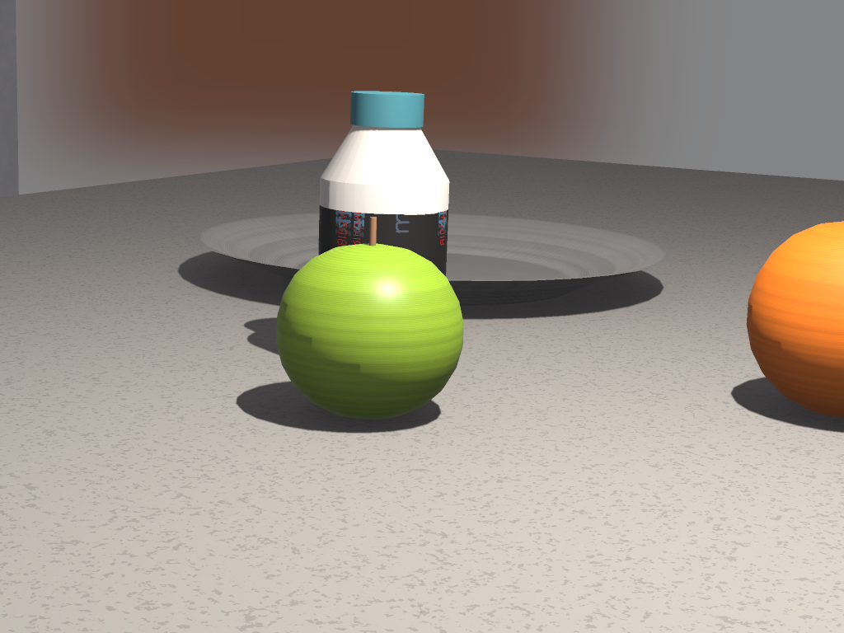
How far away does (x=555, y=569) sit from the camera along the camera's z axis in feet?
1.296

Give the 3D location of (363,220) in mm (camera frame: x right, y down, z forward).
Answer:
(-23, -38, 587)

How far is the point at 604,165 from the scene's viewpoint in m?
1.645

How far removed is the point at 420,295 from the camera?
0.515 meters

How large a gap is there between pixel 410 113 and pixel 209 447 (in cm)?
17.2

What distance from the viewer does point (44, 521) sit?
418mm

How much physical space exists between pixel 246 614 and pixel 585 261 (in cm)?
54.5

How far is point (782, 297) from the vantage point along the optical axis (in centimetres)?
54.5

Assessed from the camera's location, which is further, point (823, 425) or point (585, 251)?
point (585, 251)

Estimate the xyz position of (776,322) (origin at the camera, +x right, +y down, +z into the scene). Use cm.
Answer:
(13.1, 0.2, 54.6)

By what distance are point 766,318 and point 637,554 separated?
171 millimetres

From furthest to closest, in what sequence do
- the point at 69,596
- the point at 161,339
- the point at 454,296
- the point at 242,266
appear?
1. the point at 242,266
2. the point at 161,339
3. the point at 454,296
4. the point at 69,596

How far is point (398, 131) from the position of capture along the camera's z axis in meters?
0.592

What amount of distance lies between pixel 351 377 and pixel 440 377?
0.034m

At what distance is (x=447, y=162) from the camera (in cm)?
160.4

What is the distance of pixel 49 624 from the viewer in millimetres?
347

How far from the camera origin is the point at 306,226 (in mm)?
927

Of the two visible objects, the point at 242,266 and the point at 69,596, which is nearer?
the point at 69,596

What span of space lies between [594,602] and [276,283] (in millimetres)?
468

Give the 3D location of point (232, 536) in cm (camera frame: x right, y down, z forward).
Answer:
(-5.3, 6.1, 41.1)

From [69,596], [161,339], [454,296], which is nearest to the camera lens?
[69,596]

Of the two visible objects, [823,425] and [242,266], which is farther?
[242,266]

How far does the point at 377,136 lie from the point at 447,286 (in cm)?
9.1
